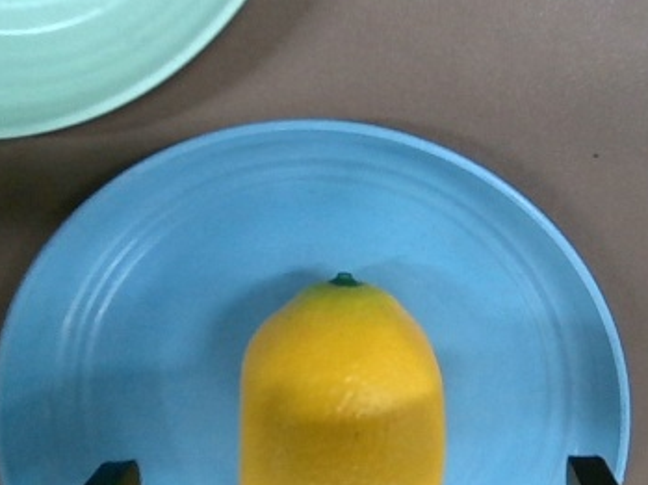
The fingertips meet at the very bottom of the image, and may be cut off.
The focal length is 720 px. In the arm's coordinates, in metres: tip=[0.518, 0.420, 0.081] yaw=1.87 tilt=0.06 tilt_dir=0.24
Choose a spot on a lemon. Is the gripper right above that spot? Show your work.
Lemon: pixel (342, 433)
Going straight down, the gripper lands at: (358, 433)
Offset right in the image ≈ -0.004 m
Offset up in the image ≈ 0.000 m
Image right, in the arm's axes = (cos(yaw), sin(yaw)) = (cos(1.87), sin(1.87)) = (-0.295, 0.956)
Image up, in the arm's axes = (-sin(yaw), cos(yaw)) = (-0.956, -0.295)
Move = offset right × image right + offset up × image up = -0.004 × (-0.295, 0.956) + 0.000 × (-0.956, -0.295) = (0.001, -0.004) m
Goal = tip + move = (0.518, 0.420) + (0.001, -0.004) = (0.519, 0.416) m
Length of the move = √(0.001² + (-0.004)²) = 0.004 m
Lined up (within 0.02 m)? 0.004 < 0.02, so yes
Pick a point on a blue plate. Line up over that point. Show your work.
Blue plate: pixel (136, 318)
Going straight down, the gripper lands at: (358, 433)
Offset right in the image ≈ -0.073 m
Offset up in the image ≈ 0.015 m
Image right, in the arm's axes = (cos(yaw), sin(yaw)) = (cos(1.87), sin(1.87)) = (-0.295, 0.956)
Image up, in the arm's axes = (-sin(yaw), cos(yaw)) = (-0.956, -0.295)
Move = offset right × image right + offset up × image up = -0.073 × (-0.295, 0.956) + 0.015 × (-0.956, -0.295) = (0.007, -0.074) m
Goal = tip + move = (0.518, 0.420) + (0.007, -0.074) = (0.525, 0.346) m
Length of the move = √(0.007² + (-0.074)²) = 0.074 m
Lined up before moving (within 0.02 m)? 0.074 ≥ 0.02, so no
